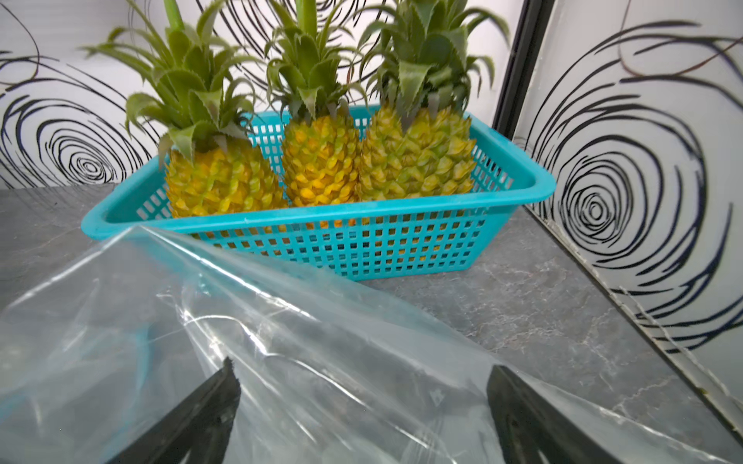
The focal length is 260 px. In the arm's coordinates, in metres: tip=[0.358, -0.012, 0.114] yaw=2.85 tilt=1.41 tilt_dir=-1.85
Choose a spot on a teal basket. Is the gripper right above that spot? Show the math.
Teal basket: at (414, 236)
Where the gripper would land: below the picture
Offset right in the picture ~ 0.038 m
Offset up in the picture ~ 0.126 m
Picture right, in the arm's axes = (cos(yaw), sin(yaw)) = (cos(2.85), sin(2.85)) = (-0.958, 0.287)
Picture up, in the arm's axes = (-sin(yaw), cos(yaw)) = (-0.287, -0.958)
Move = offset right * picture right + offset up * picture up = 0.038 * (-0.958, 0.287) + 0.126 * (-0.287, -0.958) = (-0.073, -0.110) m
Target = tip + move = (0.358, -0.012) + (-0.073, -0.110) = (0.285, -0.122) m
Distance to move = sqrt((-0.073)**2 + (-0.110)**2) = 0.132 m
Lined up (within 0.02 m)? 0.132 >= 0.02, so no
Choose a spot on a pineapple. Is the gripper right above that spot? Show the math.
Pineapple: at (220, 179)
Where the gripper would land: below the picture
Offset right in the picture ~ -0.112 m
Offset up in the picture ~ 0.136 m
Picture right, in the arm's axes = (cos(yaw), sin(yaw)) = (cos(2.85), sin(2.85)) = (-0.958, 0.287)
Picture up, in the arm's axes = (-sin(yaw), cos(yaw)) = (-0.287, -0.958)
Move = offset right * picture right + offset up * picture up = -0.112 * (-0.958, 0.287) + 0.136 * (-0.287, -0.958) = (0.068, -0.162) m
Target = tip + move = (0.358, -0.012) + (0.068, -0.162) = (0.426, -0.174) m
Distance to move = sqrt(0.068**2 + (-0.162)**2) = 0.176 m
Lined up (within 0.02 m)? 0.176 >= 0.02, so no
